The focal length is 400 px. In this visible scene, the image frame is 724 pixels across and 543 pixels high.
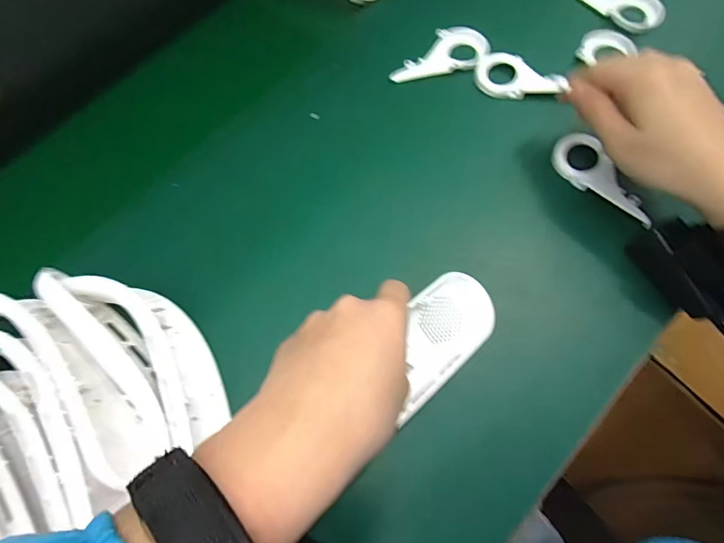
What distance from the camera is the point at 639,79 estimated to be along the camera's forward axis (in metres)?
0.259

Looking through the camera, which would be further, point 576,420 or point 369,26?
point 369,26

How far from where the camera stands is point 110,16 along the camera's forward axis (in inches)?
49.85

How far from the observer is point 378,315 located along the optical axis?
0.210 metres

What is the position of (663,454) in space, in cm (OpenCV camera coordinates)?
(36.8, 22.3, 48.9)

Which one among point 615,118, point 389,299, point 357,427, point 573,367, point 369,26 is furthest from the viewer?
point 369,26

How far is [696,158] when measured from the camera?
0.243 m

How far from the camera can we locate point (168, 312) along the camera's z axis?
30.7 cm

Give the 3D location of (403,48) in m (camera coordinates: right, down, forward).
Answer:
(0.040, -0.215, 0.386)

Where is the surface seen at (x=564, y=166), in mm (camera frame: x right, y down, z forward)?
(170, -89, 337)

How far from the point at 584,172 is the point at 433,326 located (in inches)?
7.39

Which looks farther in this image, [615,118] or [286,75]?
[286,75]

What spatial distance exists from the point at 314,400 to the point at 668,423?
1.689 feet

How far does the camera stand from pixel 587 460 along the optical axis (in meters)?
0.564

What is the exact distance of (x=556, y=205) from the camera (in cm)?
34.4

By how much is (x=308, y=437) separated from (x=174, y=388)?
13.2cm

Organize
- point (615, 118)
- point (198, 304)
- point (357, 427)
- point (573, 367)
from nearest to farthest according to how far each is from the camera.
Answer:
point (357, 427) → point (615, 118) → point (573, 367) → point (198, 304)

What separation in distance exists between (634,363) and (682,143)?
5.89 inches

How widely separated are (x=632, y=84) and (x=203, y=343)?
34.9cm

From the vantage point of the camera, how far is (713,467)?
0.441 meters

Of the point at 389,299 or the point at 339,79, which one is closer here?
the point at 389,299

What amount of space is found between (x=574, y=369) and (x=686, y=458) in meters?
0.310

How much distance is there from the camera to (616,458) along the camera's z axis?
536 millimetres
